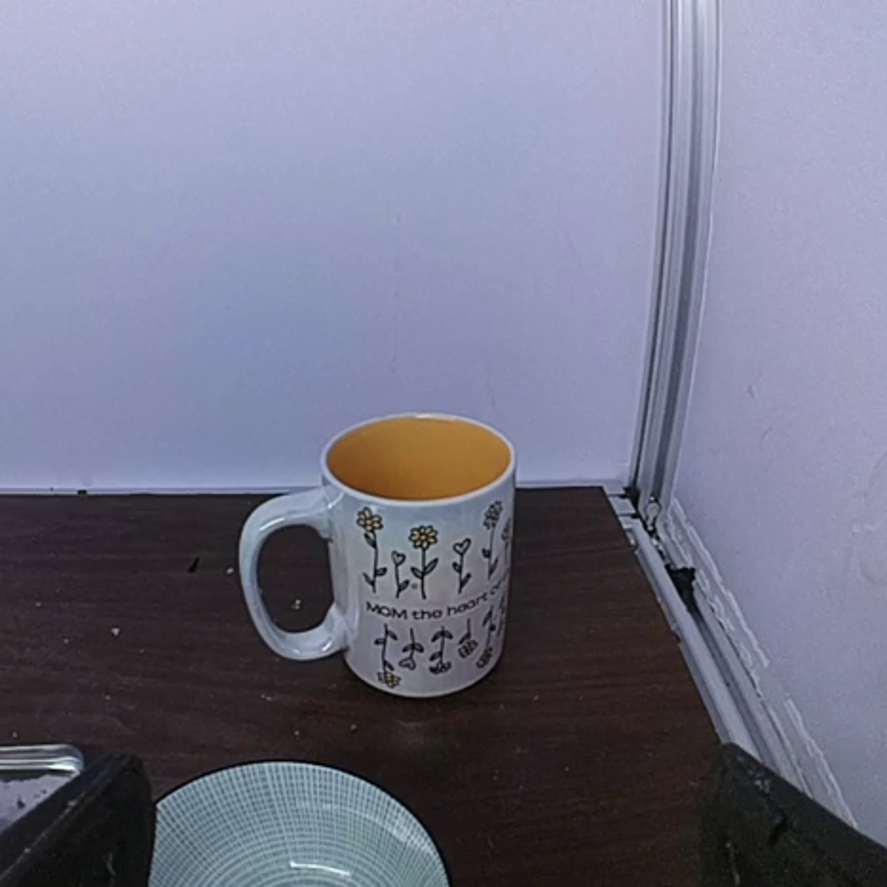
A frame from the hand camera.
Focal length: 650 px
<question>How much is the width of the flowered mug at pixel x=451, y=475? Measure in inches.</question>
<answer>5 inches</answer>
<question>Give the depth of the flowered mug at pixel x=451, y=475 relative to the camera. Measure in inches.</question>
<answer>13 inches</answer>
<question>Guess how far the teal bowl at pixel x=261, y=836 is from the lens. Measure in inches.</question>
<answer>8 inches</answer>
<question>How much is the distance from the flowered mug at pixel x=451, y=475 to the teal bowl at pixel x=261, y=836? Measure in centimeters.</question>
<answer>19 centimeters</answer>
